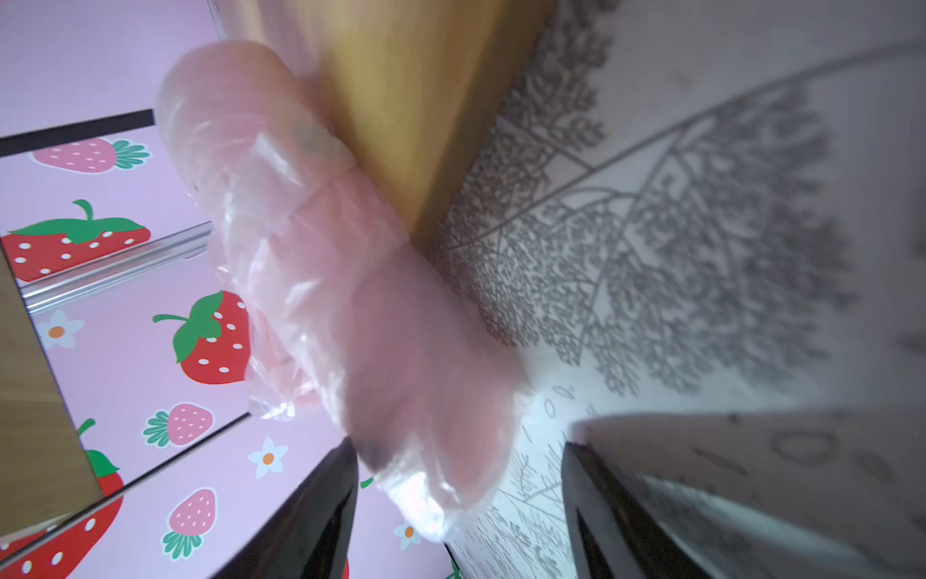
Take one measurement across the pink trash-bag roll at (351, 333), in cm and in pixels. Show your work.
Real span ≈ 14.7 cm
Endpoints: (162, 85), (483, 507)
Span in the image = √((483 − 162)² + (507 − 85)²) = 530 px
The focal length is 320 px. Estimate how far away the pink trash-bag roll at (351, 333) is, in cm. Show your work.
Distance from the camera = focal length × real span / span in the image = 320 × 14.7 / 530 = 8.9 cm
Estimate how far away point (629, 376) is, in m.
0.07
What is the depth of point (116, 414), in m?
0.54
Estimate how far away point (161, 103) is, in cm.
9.7
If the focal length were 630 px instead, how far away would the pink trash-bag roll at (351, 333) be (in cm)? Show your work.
Distance from the camera = focal length × real span / span in the image = 630 × 14.7 / 530 = 17.5 cm
